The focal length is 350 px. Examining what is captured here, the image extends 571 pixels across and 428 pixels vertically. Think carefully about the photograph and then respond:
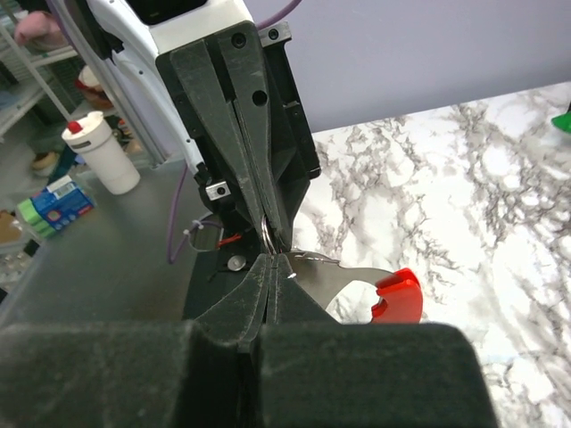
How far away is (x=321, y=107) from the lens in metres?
0.76

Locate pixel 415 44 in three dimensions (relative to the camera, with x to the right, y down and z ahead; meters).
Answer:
(0.244, -0.330, 0.666)

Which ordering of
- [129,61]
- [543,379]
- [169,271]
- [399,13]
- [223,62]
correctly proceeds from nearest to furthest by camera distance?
1. [223,62]
2. [543,379]
3. [129,61]
4. [169,271]
5. [399,13]

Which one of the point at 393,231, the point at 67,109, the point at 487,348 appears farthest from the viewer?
the point at 67,109

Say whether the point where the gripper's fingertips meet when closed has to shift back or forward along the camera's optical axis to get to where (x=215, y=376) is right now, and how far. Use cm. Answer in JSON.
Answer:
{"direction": "back", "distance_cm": 10.2}

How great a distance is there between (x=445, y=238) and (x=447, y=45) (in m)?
0.41

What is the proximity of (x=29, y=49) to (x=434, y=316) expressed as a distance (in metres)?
2.60

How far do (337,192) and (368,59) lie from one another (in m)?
0.28

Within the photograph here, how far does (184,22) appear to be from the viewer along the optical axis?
196 millimetres

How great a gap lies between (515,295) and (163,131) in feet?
2.44

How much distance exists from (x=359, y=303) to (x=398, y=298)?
0.29 metres

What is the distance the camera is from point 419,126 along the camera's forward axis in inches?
27.23

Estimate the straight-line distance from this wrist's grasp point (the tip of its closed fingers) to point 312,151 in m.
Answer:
0.10

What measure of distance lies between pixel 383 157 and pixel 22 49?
93.39 inches

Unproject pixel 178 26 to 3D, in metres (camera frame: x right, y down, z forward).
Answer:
(-0.062, -0.108, 0.197)

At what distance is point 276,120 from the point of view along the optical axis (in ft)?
0.68

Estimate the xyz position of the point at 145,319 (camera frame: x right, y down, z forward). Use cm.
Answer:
(-21.5, 15.7, 52.7)

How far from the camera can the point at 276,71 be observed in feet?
0.70

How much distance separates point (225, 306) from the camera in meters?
0.09

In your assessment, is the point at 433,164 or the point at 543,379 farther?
the point at 433,164

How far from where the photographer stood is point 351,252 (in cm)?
52.2

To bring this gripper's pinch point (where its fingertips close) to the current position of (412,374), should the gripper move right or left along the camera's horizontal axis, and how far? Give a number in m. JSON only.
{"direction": "right", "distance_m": 0.017}

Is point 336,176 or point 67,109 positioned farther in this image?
point 67,109

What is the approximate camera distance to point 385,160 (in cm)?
64.6

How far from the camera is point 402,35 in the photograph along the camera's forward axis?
655mm

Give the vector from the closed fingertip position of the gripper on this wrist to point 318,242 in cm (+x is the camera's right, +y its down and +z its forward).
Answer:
(5.3, 2.1, 40.3)

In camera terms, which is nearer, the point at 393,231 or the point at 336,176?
the point at 393,231
